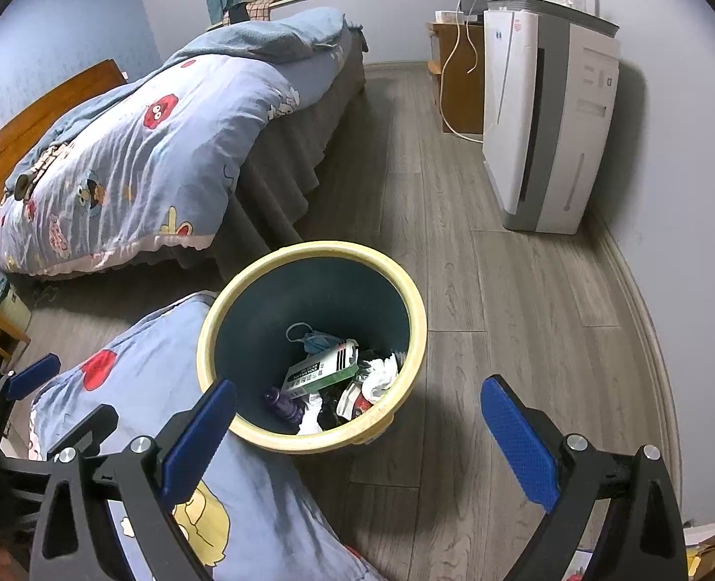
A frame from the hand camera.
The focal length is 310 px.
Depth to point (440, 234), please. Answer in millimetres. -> 756
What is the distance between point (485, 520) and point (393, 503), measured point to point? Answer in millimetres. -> 155
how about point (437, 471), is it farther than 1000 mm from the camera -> Nope
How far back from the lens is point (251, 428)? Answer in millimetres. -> 253
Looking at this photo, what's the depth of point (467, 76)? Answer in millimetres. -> 906
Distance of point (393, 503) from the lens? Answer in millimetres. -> 398
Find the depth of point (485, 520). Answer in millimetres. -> 351
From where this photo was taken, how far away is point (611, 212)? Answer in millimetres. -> 558
